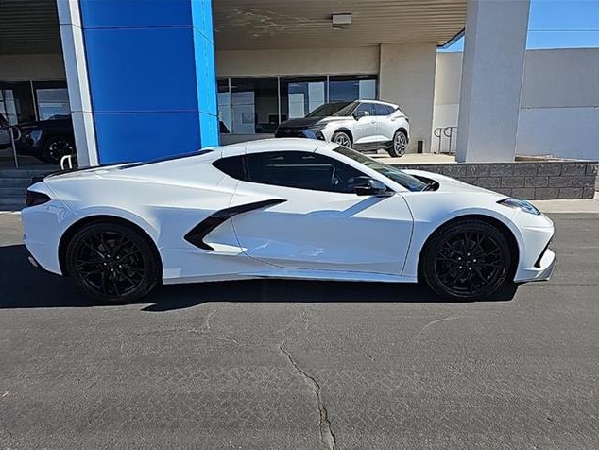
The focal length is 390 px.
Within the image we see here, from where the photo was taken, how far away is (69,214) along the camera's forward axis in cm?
345

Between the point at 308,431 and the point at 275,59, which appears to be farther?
the point at 275,59

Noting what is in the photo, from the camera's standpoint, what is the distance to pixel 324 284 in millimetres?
3954

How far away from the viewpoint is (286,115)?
15.2m

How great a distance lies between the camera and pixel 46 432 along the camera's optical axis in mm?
2075

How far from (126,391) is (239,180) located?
194 centimetres

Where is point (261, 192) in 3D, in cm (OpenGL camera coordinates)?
(-34, 29, -351)

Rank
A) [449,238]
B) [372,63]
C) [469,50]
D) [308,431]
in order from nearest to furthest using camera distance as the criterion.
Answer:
[308,431] → [449,238] → [469,50] → [372,63]

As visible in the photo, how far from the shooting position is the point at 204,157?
3730 mm

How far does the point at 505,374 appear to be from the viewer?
8.18 ft

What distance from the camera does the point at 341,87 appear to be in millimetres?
14669

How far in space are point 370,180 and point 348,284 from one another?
1.10m

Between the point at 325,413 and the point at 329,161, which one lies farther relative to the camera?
the point at 329,161

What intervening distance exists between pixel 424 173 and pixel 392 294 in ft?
5.03

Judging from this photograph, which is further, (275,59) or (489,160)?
(275,59)

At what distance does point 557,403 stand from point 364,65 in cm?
1386

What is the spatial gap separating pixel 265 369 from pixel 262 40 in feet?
41.9

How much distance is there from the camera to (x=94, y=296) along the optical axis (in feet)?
11.7

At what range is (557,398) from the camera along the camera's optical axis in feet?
7.48

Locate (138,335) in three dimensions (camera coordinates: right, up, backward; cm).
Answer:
(-126, -86, -305)

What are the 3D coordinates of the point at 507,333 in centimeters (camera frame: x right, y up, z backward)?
(159, -83, -299)

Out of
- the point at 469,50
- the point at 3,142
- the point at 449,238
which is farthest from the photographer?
the point at 3,142

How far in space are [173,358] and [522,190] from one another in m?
7.77
